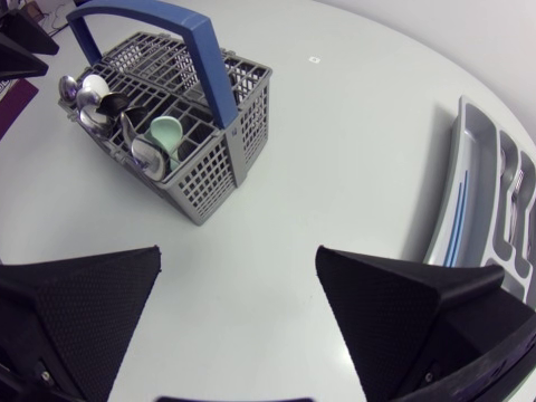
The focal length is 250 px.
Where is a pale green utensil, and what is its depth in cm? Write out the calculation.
Position in the image: (165, 134)
Opposite edges: (161, 146), (183, 129)
Apparent span = √((183 - 161)² + (146 - 129)²) = 28 px
Physical span ≈ 2.1 cm
Depth = focal length × physical span / apparent span = 250 × 2.1 / 28 = 18.8 cm
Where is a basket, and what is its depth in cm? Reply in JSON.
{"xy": [147, 68], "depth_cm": 23.7}
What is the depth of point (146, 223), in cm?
29.6
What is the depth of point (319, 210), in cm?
28.3
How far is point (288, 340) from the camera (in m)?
0.228
